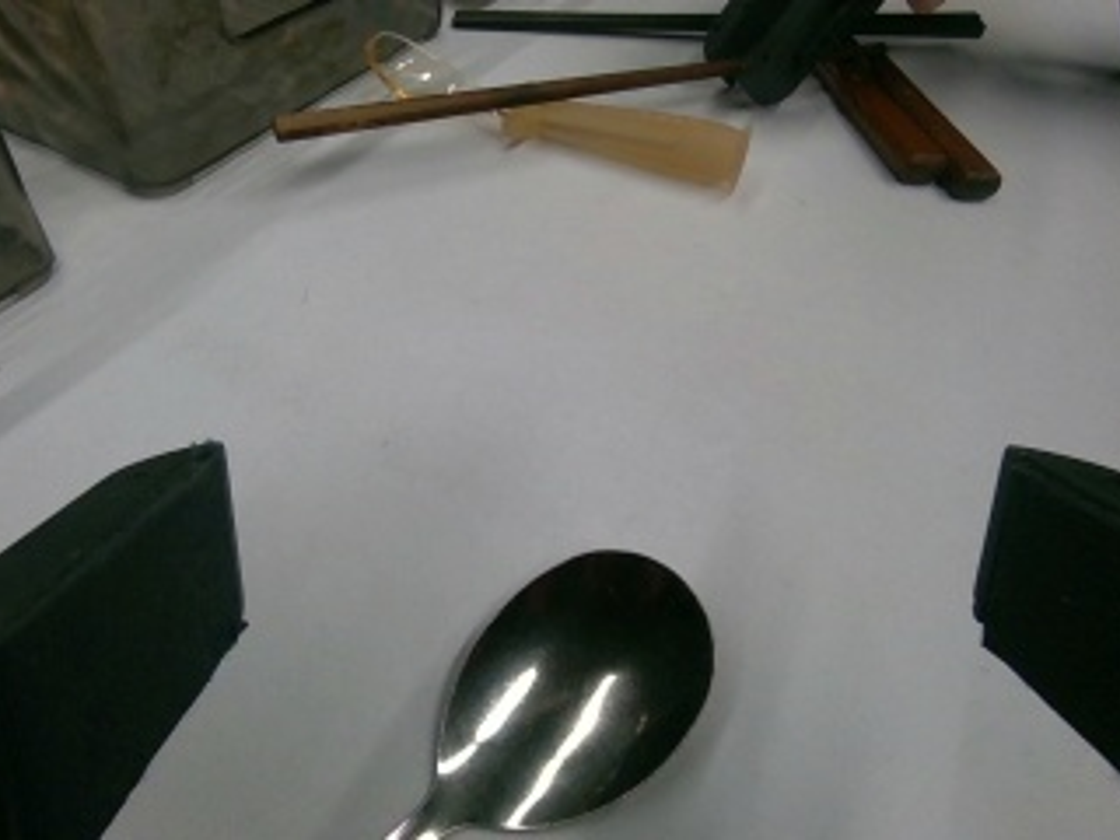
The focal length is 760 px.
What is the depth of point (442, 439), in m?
0.172
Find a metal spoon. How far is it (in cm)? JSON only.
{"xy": [579, 691], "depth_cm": 12.8}
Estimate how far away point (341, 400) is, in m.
0.175
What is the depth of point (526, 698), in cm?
12.8
